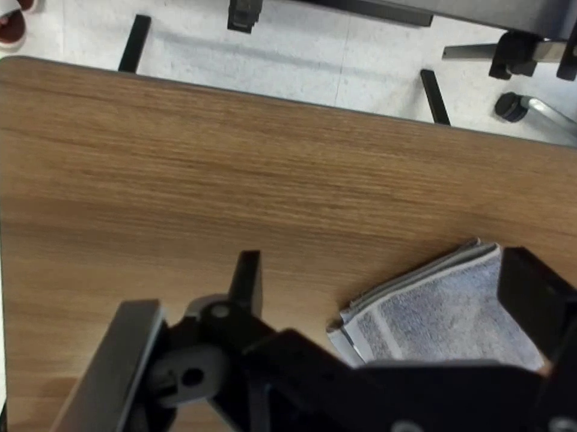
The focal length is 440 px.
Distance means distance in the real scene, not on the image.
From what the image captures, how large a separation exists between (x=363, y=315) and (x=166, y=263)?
18.7 centimetres

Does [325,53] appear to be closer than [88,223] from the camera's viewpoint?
No

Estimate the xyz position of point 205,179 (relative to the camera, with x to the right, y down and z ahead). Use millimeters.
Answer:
(-70, -31, 378)

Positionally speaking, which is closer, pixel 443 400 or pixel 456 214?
pixel 443 400

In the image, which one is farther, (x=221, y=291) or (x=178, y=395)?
(x=221, y=291)

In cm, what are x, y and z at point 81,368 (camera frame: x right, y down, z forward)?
(-19.4, 14.4, 42.5)

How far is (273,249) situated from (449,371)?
31.4 centimetres

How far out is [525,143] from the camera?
15.75 inches

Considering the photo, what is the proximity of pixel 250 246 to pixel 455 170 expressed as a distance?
0.201 metres

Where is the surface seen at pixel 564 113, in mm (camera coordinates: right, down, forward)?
(556, -208, 863)

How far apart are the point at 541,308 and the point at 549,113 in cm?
81.9

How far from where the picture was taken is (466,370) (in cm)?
9.3

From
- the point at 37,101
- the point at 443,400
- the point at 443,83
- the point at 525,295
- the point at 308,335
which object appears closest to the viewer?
the point at 443,400

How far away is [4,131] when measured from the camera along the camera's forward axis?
13.70 inches

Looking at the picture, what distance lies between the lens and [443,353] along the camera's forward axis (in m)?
0.436

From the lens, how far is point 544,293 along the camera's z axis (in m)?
0.129

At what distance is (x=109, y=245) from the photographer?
38.8cm

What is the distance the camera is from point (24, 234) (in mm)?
378

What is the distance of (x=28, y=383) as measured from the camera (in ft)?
1.394

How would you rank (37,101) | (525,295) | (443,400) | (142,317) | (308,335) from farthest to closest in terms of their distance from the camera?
1. (308,335)
2. (37,101)
3. (525,295)
4. (142,317)
5. (443,400)

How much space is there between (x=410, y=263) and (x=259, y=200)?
15.6 centimetres

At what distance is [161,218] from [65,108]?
0.111 metres

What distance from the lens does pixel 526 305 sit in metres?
0.140
